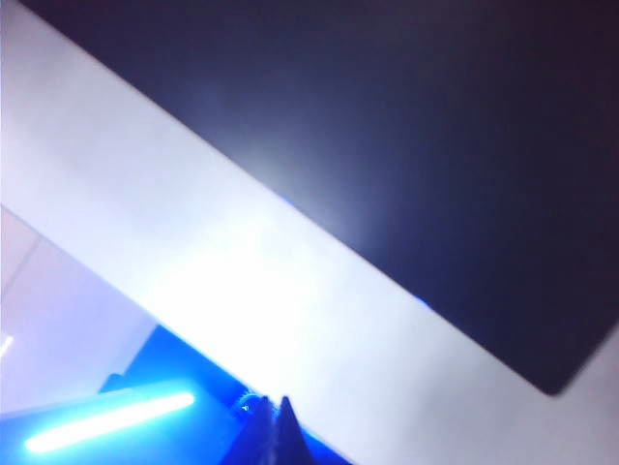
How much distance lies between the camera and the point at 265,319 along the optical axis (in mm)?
189

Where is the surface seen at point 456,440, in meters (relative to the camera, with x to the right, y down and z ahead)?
(0.054, 0.080, 0.170)

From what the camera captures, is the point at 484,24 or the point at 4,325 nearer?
the point at 484,24

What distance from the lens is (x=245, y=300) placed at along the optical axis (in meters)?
0.192

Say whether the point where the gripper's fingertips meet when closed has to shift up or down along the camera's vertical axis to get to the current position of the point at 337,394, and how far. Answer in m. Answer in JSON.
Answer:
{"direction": "down", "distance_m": 0.030}

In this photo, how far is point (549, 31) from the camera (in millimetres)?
108

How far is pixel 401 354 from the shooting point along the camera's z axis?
177 millimetres

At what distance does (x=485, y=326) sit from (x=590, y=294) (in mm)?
24

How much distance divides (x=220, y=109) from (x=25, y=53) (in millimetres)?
173

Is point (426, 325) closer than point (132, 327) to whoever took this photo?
Yes

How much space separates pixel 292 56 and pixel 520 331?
0.295 ft

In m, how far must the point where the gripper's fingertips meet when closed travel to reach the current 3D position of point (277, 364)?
0.093

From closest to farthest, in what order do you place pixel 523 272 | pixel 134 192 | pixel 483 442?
pixel 523 272
pixel 483 442
pixel 134 192

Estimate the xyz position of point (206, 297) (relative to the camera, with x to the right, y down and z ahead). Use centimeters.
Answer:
(-4.8, 3.0, 19.5)

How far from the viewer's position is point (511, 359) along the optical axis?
0.336 feet

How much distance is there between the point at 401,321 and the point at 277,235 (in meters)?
0.063

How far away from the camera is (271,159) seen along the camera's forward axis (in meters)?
0.117

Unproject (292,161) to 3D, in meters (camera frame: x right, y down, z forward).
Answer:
(-0.006, -0.018, 0.116)

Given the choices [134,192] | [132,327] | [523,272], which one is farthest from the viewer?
[132,327]

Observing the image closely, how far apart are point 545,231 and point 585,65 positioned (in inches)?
1.63

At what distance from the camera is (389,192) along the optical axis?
0.111 m

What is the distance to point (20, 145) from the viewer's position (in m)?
0.222

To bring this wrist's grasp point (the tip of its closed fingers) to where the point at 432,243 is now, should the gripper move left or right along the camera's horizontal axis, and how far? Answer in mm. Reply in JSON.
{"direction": "right", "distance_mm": 38}

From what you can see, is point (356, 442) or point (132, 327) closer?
point (356, 442)

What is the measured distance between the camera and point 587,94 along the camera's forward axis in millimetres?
105

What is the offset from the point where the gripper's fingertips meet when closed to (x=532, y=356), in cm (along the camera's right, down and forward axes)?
(5.9, -0.8, 0.6)

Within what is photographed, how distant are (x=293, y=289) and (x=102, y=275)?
92mm
